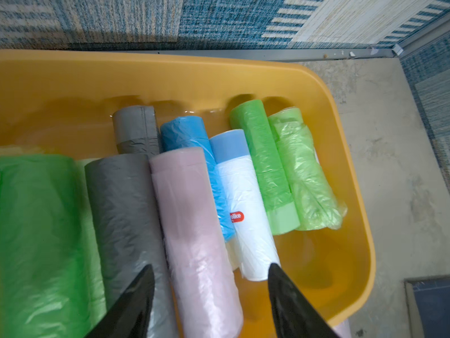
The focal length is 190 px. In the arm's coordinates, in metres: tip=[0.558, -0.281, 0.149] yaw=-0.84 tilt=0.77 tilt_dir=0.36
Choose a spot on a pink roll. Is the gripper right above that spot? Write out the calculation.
Pink roll: at (193, 228)
Spot straight below the gripper: (194, 255)
Gap right in the picture ≈ -0.001 m
Gap up in the picture ≈ 0.017 m
Picture right, in the arm's axes = (cos(yaw), sin(yaw)) = (cos(-0.84), sin(-0.84)) = (0.667, -0.745)
Picture up, in the arm's axes = (-sin(yaw), cos(yaw)) = (0.745, 0.667)
Move = gap right · picture right + gap up · picture up = -0.001 · (0.667, -0.745) + 0.017 · (0.745, 0.667) = (0.012, 0.012) m
New position = tip + move = (0.558, -0.281) + (0.012, 0.012) = (0.570, -0.269) m
Length of the move = √(0.012² + 0.012²) = 0.017 m
Lined up (within 0.02 m)? 0.017 < 0.02, so yes
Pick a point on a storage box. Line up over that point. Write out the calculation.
Storage box: at (155, 61)
Spot straight below the gripper: (194, 255)
Gap right in the picture ≈ -0.033 m
Gap up in the picture ≈ 0.141 m
Picture right, in the arm's axes = (cos(yaw), sin(yaw)) = (cos(-0.84), sin(-0.84)) = (0.667, -0.745)
Picture up, in the arm's axes = (-sin(yaw), cos(yaw)) = (0.745, 0.667)
Move = gap right · picture right + gap up · picture up = -0.033 · (0.667, -0.745) + 0.141 · (0.745, 0.667) = (0.083, 0.119) m
New position = tip + move = (0.558, -0.281) + (0.083, 0.119) = (0.641, -0.162) m
Length of the move = √(0.083² + 0.119²) = 0.145 m
Already lined up (within 0.02 m)? 0.145 ≥ 0.02, so no
